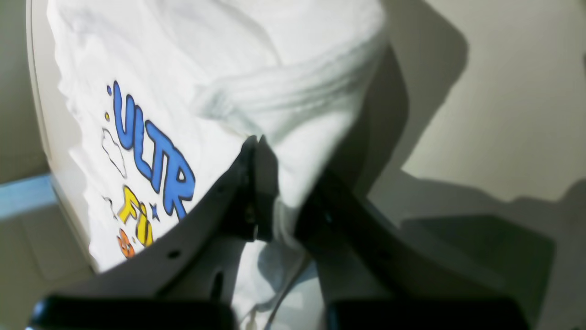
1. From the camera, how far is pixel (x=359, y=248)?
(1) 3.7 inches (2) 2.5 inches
2
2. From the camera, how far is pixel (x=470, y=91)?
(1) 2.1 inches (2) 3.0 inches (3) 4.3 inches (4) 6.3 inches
2
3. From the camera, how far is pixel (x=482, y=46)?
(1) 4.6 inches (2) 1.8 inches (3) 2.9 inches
3
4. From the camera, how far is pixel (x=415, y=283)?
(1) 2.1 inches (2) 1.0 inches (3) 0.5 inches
1
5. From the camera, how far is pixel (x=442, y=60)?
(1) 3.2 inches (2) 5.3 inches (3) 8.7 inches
1
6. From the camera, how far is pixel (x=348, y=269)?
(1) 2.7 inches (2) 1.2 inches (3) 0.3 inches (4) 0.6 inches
1
